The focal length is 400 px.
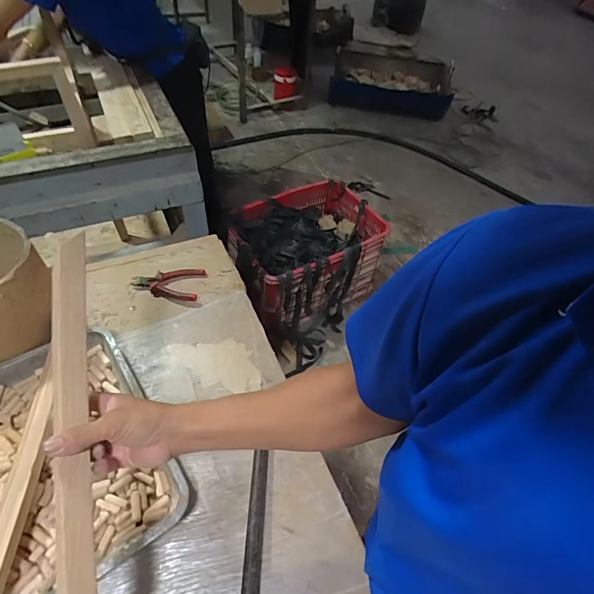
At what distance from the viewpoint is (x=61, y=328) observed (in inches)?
17.91

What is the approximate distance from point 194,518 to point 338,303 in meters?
1.292

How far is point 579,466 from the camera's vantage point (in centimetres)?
18.9

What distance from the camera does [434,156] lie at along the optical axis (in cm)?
267.5

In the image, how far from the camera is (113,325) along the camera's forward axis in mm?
791

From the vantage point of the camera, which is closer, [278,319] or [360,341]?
[360,341]

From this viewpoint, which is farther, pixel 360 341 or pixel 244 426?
pixel 244 426

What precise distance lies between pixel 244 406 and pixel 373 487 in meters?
1.098

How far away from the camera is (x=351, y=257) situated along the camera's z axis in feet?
5.207

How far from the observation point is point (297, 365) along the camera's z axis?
1.606 m

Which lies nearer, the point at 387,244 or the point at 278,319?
the point at 278,319

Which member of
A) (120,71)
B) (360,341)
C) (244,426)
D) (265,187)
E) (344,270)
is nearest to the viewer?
(360,341)

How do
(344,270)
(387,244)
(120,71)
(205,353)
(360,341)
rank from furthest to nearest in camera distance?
(387,244), (344,270), (120,71), (205,353), (360,341)

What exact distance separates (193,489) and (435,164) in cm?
259.9

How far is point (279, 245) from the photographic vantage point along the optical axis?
5.691ft

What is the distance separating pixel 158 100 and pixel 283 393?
1.123 metres

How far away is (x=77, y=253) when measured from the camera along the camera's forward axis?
0.497m

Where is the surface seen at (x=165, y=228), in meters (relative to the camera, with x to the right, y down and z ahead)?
(-0.512, -0.267, 1.542)

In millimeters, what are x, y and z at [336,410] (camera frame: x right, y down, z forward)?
(44, 126, 438)

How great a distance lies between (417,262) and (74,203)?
1078 mm

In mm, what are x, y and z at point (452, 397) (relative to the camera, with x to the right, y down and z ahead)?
(96, 62, 245)

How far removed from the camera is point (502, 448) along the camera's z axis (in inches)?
8.63

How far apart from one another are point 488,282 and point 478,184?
2683 millimetres
